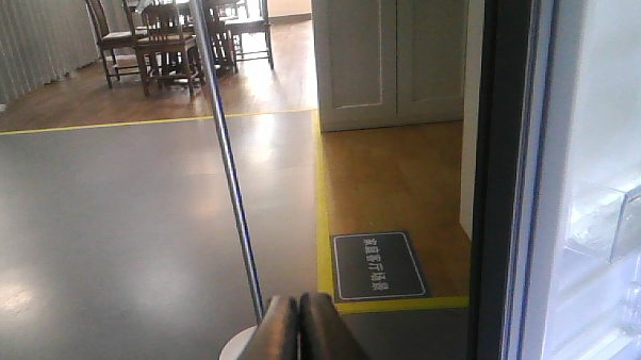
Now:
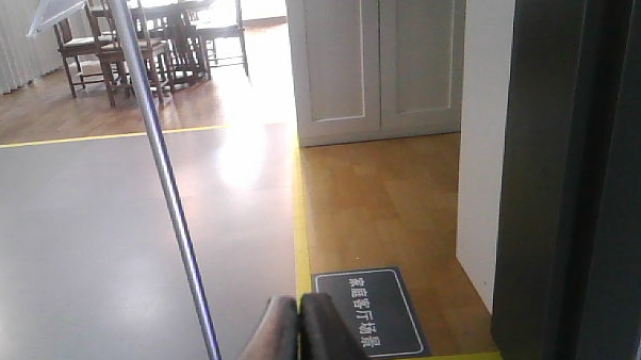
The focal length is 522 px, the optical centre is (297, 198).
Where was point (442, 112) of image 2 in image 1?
[454, 100]
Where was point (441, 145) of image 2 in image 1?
[450, 130]
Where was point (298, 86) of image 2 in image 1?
[321, 75]
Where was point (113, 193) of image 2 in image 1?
[152, 169]
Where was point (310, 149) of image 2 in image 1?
[331, 134]
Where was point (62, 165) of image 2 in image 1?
[104, 146]
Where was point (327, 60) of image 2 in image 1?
[348, 51]
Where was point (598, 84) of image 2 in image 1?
[496, 28]
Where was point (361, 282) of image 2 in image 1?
[374, 242]
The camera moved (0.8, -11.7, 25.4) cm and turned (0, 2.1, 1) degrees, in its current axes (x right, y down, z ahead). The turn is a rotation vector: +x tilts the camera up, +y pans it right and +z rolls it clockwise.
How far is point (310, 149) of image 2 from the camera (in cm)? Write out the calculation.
In image 1: (331, 134)
Lens distortion: small
Without the rotation = (331, 134) rotated by (0, -2.1, -1) degrees = (311, 134)
Shift in y = 134 - 149 = -15 px
Pixels from centre = 134 - 198 = -64 px
Depth = (focal length · move down - pixels from centre · move ahead) / shift = (522 · (-11.7) - (-64) · 25.4) / (-15) = (-6107.4 - (-1625.6)) / (-15) = -4481.8 / (-15) = 298.8 cm
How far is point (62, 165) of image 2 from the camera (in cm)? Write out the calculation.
In image 1: (104, 146)
Lens distortion: small
Without the rotation = (104, 146) rotated by (0, -2.1, -1) degrees = (81, 149)
Shift in x = 81 - 62 = 19 px
Pixels from centre = 81 - 297 = -216 px
Depth = (focal length · move right - pixels from centre · move ahead) / shift = (522 · 0.8 - (-216) · 25.4) / 19 = (417.6 - (-5486.4)) / 19 = 5904 / 19 = 310.7 cm
